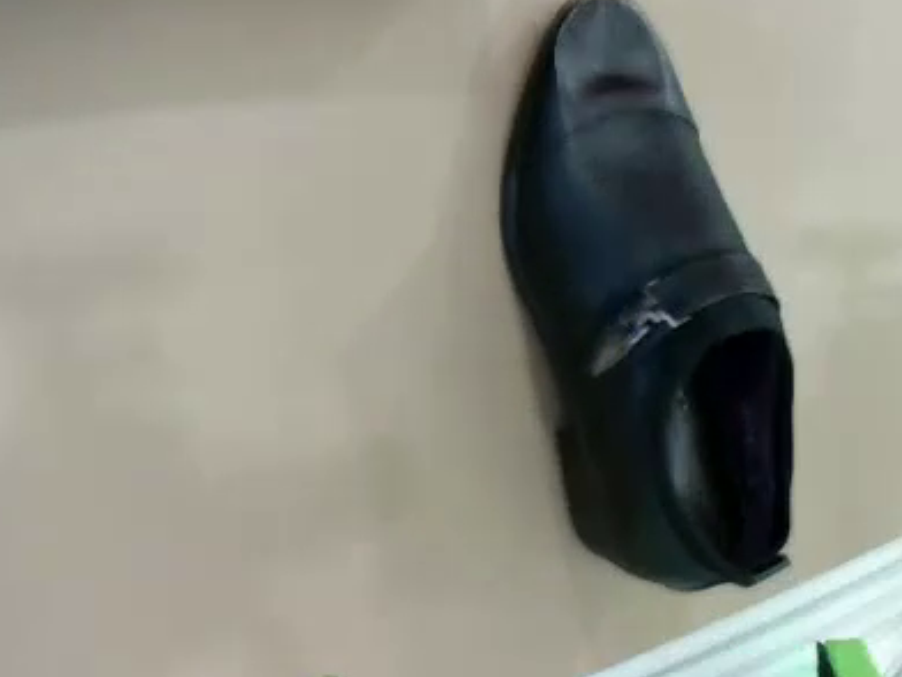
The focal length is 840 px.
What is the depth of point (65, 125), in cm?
25.5
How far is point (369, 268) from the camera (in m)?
0.33
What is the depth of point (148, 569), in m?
0.29
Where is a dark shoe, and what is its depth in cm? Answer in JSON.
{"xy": [643, 288], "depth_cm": 32.4}
